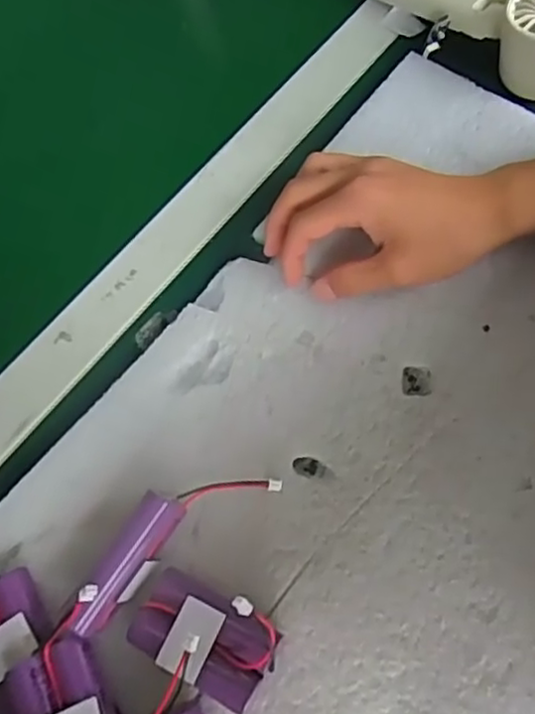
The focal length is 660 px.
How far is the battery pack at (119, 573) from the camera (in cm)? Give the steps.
Endpoints: (170, 497), (74, 634)
Actual span ≈ 8.1 cm
Span in pixels = sqrt((170 - 74)^2 + (634 - 497)^2) = 167 px
Depth = focal length * actual span / span in pixels = 660 * 8.1 / 167 = 32.0 cm
